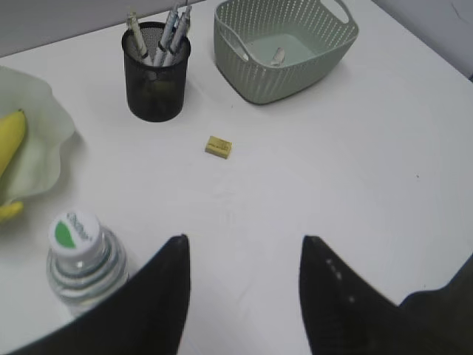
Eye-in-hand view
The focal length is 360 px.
If a pan meant to centre the pen holder at <155, 88> went the right way but far too far, which edge of the view would the pen holder at <155, 88> drift toward, left or right?
=> right
If I push the pen holder at <155, 88> from its left side, will it move away from the centre or toward the centre of the photo?
=> toward the centre
